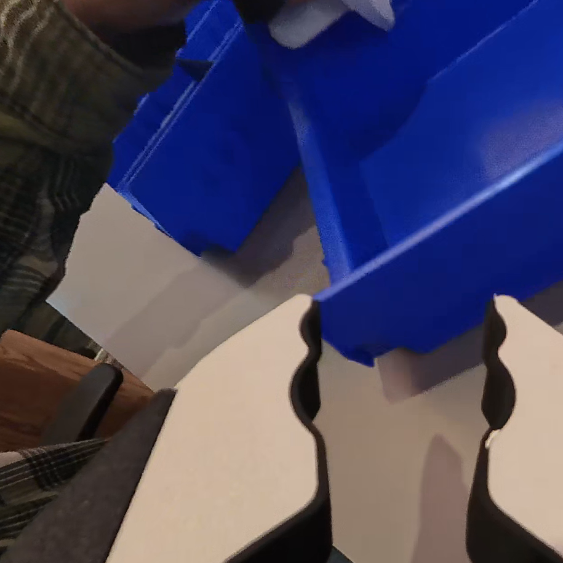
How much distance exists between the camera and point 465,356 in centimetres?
23.9

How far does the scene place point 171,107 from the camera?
1.942 ft

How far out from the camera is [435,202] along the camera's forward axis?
0.972 feet

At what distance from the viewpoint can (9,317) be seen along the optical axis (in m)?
0.38

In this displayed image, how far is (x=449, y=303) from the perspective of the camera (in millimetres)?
208

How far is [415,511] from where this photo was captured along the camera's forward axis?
0.22 meters

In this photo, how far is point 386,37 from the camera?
329 millimetres

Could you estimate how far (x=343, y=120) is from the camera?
365mm
